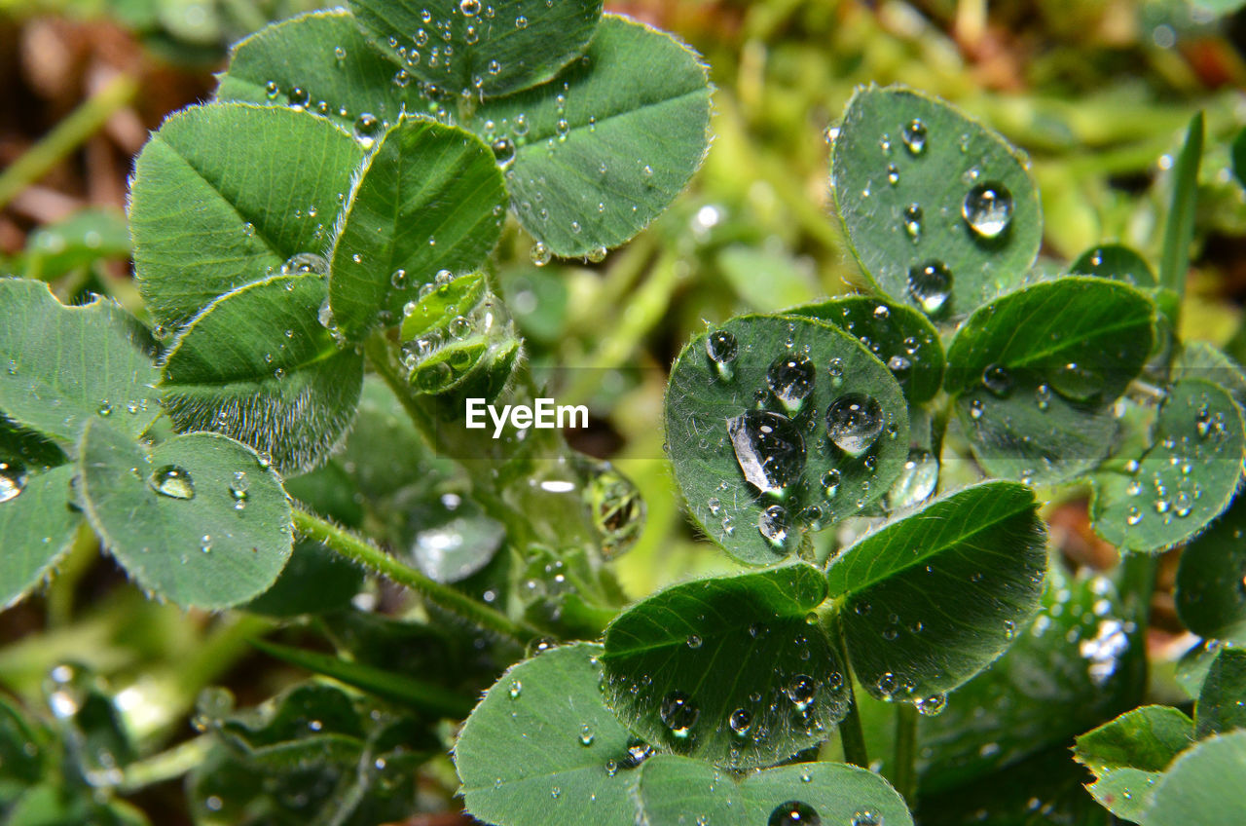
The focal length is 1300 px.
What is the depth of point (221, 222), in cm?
5.8
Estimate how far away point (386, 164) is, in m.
0.055
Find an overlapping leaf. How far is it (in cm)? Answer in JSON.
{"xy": [795, 445], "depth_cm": 5.4}
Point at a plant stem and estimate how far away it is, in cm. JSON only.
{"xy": [412, 578], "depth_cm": 6.1}
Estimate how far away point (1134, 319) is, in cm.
5.9
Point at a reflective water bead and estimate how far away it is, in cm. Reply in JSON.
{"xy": [768, 449], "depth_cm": 5.4}
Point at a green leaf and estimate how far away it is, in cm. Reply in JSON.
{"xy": [729, 669], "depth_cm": 5.4}
